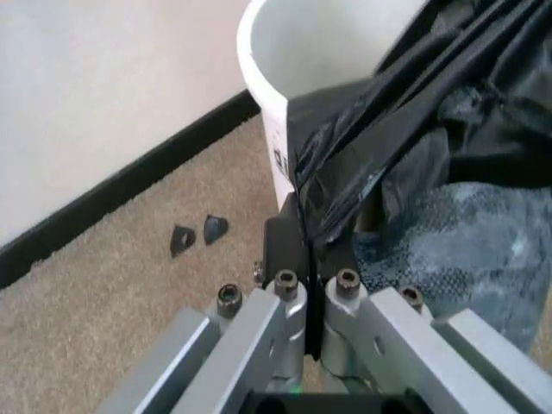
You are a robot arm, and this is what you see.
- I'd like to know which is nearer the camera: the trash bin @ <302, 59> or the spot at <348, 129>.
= spot at <348, 129>
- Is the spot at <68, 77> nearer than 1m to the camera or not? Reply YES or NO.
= YES
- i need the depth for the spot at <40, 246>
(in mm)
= 478
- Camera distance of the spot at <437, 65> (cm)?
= 11.3
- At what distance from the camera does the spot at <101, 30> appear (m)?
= 0.404
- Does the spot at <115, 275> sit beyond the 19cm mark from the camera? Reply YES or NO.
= YES
